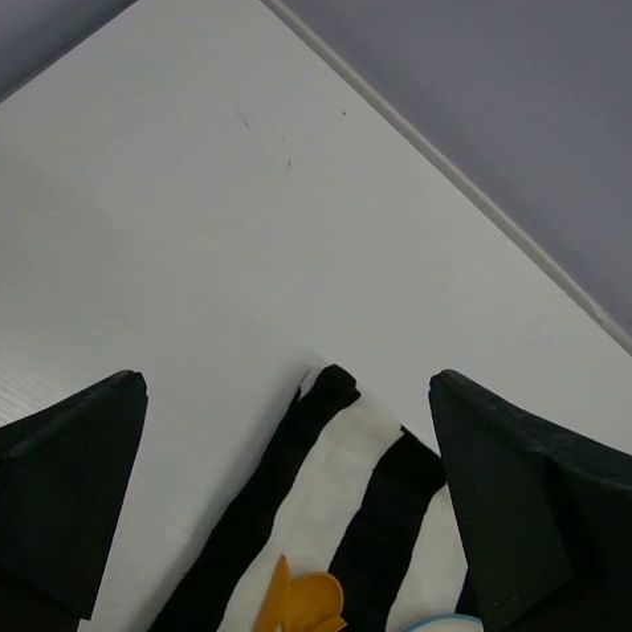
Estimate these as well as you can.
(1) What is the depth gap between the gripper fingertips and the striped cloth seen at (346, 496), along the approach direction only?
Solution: 2.4 inches.
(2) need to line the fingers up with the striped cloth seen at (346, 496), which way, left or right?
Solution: Right.
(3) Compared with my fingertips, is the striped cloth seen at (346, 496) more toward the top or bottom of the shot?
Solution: Bottom.
